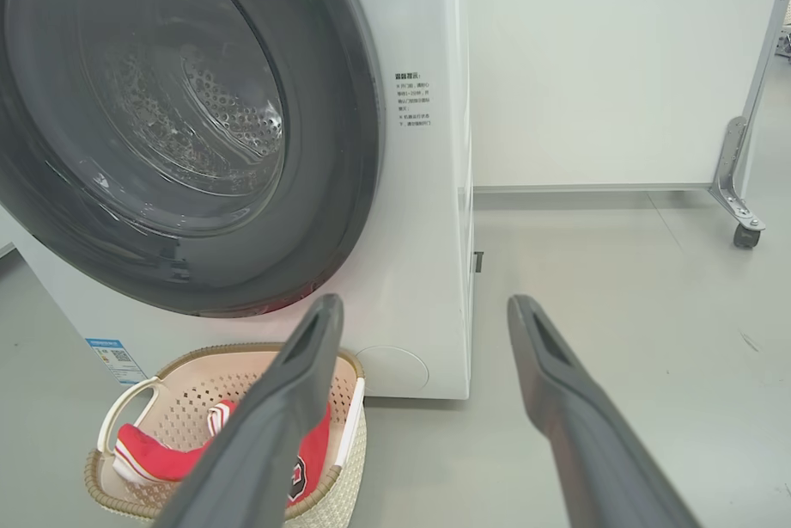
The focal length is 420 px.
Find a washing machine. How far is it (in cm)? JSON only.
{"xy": [200, 108], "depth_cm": 42.7}
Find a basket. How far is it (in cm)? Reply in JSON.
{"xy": [212, 375], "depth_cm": 56.2}
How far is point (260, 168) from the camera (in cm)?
43.9
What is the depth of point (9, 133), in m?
0.42
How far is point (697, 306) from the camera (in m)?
0.72
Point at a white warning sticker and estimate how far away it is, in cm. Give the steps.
Location: (112, 356)
Opposite edges: (102, 339), (136, 383)
Size in pixels = √((136 − 102)² + (383 − 339)²) = 56 px
Physical size ≈ 8.7 cm
Distance = focal length × physical size ÷ size in pixels = 420 × 8.7 ÷ 56 = 65.2 cm
